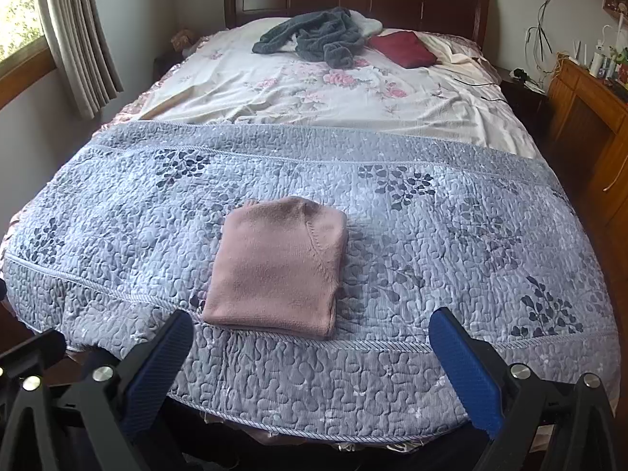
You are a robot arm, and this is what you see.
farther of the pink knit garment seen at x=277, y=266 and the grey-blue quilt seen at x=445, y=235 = The grey-blue quilt.
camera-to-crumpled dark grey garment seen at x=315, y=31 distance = 1294 millimetres.
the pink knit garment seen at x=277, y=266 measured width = 223 millimetres.
